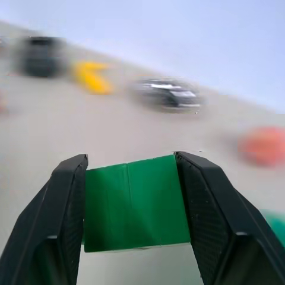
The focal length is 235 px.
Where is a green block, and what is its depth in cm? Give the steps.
Pixel: (135, 205)
Edge pixels: (128, 162), (138, 247)
Size in the image = √((138 - 128)² + (247 - 162)²) = 86 px
True size ≈ 3.2 cm
Distance = focal length × true size / size in the image = 235 × 3.2 / 86 = 8.7 cm
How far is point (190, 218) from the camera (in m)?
0.081
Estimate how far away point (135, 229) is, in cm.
8.4
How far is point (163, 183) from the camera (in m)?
0.088
